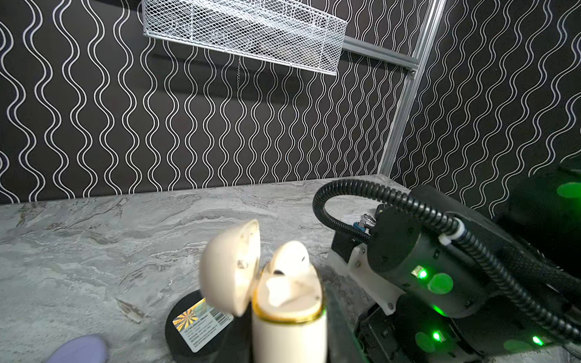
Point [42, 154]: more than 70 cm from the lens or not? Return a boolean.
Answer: false
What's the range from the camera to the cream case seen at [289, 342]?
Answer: around 6.0 cm
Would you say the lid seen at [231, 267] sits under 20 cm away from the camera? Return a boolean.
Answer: true
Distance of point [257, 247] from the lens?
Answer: around 9.3 cm
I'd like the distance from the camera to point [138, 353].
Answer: around 25.4 cm
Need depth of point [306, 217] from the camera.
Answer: around 55.5 cm
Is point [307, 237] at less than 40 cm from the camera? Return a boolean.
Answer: false
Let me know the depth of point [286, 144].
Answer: around 71.6 cm
